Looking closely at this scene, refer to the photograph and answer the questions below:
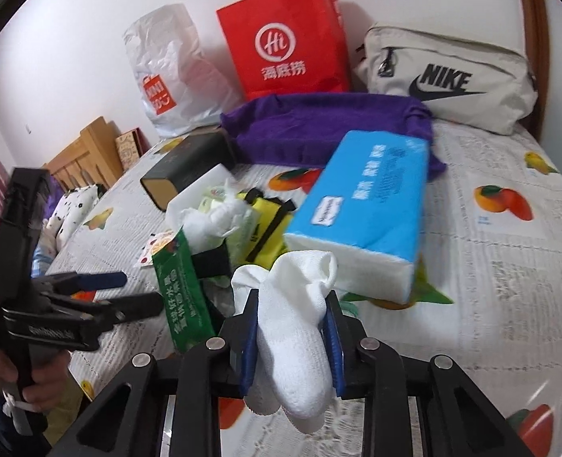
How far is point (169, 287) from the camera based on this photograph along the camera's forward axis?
0.193m

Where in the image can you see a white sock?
[300, 342]

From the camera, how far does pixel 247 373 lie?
0.067 m

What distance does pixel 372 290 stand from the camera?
164 mm

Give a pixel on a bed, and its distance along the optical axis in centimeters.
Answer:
(488, 242), 16.8 centimeters

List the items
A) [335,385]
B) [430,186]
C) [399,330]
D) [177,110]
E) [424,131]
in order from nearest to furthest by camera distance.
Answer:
1. [335,385]
2. [399,330]
3. [430,186]
4. [424,131]
5. [177,110]

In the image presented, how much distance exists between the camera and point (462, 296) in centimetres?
14.6

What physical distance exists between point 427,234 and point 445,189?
75mm

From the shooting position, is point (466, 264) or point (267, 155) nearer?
point (466, 264)

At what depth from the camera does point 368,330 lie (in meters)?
0.153

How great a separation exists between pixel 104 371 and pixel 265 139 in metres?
0.337

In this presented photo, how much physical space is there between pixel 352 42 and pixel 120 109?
872 mm

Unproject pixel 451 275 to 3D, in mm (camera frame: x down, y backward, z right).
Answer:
(37, -161, 137)

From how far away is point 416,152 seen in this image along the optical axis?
0.189 meters

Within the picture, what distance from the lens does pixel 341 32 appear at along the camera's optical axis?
0.378m

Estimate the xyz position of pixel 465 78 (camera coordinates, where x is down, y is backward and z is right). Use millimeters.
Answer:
(-255, -267, 303)

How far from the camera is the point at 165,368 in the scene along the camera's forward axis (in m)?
0.066

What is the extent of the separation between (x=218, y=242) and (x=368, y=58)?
450 millimetres

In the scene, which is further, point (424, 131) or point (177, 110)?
point (177, 110)
